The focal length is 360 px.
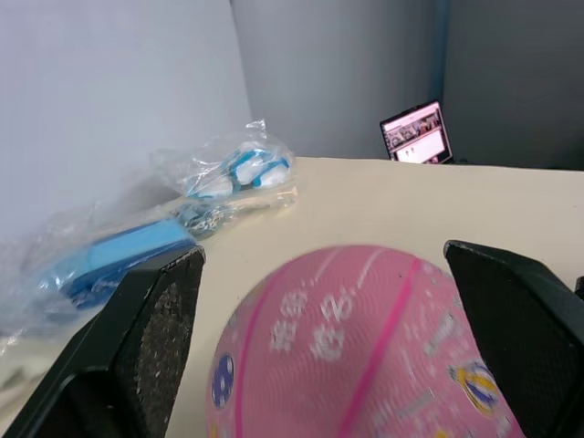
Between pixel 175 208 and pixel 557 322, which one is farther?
pixel 175 208

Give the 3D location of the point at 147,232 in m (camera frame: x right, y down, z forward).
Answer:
(-0.188, 0.022, 0.480)

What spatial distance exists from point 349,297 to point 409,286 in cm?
3.0

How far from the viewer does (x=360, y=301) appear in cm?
15.1

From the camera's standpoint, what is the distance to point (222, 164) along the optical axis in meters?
0.62

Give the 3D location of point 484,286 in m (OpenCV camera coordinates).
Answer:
(0.047, 0.017, 0.086)

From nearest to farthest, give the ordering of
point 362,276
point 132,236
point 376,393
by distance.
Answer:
point 376,393
point 362,276
point 132,236

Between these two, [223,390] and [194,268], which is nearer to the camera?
[194,268]

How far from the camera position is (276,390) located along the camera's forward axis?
0.13 meters

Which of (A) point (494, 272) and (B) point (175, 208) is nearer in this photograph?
(A) point (494, 272)

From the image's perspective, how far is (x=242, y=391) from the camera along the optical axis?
0.14m

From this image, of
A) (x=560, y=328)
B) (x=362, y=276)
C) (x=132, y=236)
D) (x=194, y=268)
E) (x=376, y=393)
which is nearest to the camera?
(x=560, y=328)

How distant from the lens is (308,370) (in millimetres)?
133

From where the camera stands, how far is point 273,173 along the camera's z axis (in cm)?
61.2

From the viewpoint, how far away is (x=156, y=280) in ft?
0.23

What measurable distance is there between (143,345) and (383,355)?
98mm

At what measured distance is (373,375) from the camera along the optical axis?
0.13 m

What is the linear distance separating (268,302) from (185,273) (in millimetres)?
79

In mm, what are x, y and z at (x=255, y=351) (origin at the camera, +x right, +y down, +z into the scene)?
(-13, 55, 145)

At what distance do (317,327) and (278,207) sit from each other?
1.375ft

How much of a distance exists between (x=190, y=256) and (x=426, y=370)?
99 millimetres

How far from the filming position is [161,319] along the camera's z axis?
0.232ft
